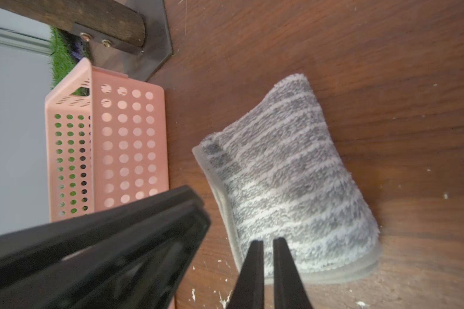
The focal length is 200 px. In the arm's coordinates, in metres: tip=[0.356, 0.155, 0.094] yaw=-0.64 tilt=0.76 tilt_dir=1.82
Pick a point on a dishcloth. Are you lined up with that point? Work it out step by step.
Dishcloth: pixel (291, 180)
Spot straight below the gripper: (296, 221)
Error right in the image ≈ -0.004 m
Error up in the image ≈ 0.025 m
Image right, in the arm's axes = (cos(yaw), sin(yaw)) = (cos(-0.64), sin(-0.64)) = (0.802, -0.597)
Image up, in the arm's axes = (-sin(yaw), cos(yaw)) = (0.597, 0.802)
Move = error right × image right + error up × image up = -0.004 × (0.802, -0.597) + 0.025 × (0.597, 0.802) = (0.012, 0.022) m
Target = tip + move = (0.356, 0.155) + (0.012, 0.022) = (0.368, 0.177) m
Length of the move = √(0.012² + 0.022²) = 0.025 m
Lined up (within 0.02 m)? 0.025 ≥ 0.02, so no
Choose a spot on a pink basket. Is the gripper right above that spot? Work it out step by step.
Pink basket: pixel (125, 144)
Spot straight below the gripper: (296, 221)
Error right in the image ≈ -0.207 m
Error up in the image ≈ 0.042 m
Image right, in the arm's axes = (cos(yaw), sin(yaw)) = (cos(-0.64), sin(-0.64)) = (0.802, -0.597)
Image up, in the arm's axes = (-sin(yaw), cos(yaw)) = (0.597, 0.802)
Move = error right × image right + error up × image up = -0.207 × (0.802, -0.597) + 0.042 × (0.597, 0.802) = (-0.141, 0.157) m
Target = tip + move = (0.356, 0.155) + (-0.141, 0.157) = (0.215, 0.312) m
Length of the move = √((-0.141)² + 0.157²) = 0.211 m
Lined up (within 0.02 m)? 0.211 ≥ 0.02, so no
